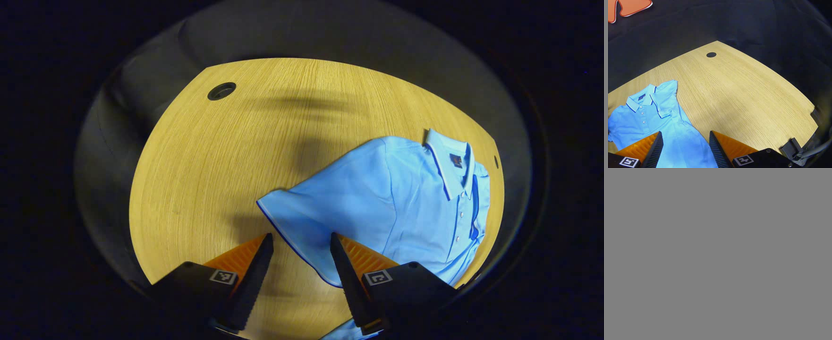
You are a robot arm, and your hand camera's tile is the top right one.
I need to know which is nearer the camera, the desk seen at [744, 97] or the whole shirt seen at [672, 151].
=> The whole shirt.
What depth would a depth sensor at the camera report for the spot at [654, 103]?
=> 33.9 cm.
Say the depth of the spot at [660, 81].
=> 44.3 cm.
How long would a straight line from the desk seen at [744, 97] to the whole shirt seen at [672, 151] be?
=> 28.1 cm.
i need the depth for the spot at [671, 18]
=> 38.6 cm.
depth from camera for the spot at [727, 88]
=> 38.0 cm.
Judging from the image, how far is the spot at [671, 18] from the spot at [727, 88]?
=> 42.4 cm.
